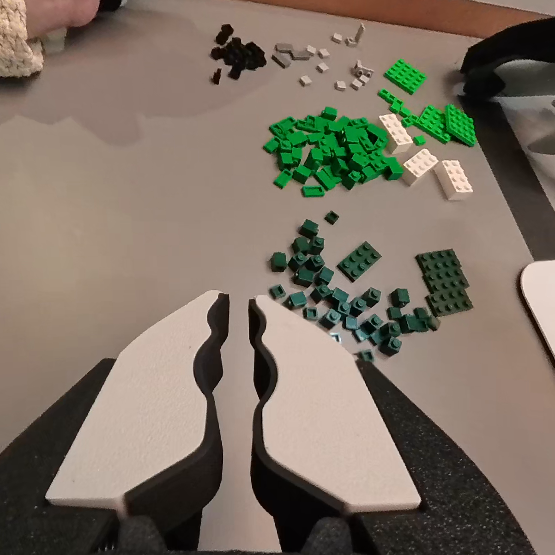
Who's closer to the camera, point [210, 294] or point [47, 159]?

point [210, 294]

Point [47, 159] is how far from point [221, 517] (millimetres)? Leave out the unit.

238

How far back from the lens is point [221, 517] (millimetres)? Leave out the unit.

164

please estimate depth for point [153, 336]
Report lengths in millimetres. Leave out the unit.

98

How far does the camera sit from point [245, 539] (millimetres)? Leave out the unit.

163

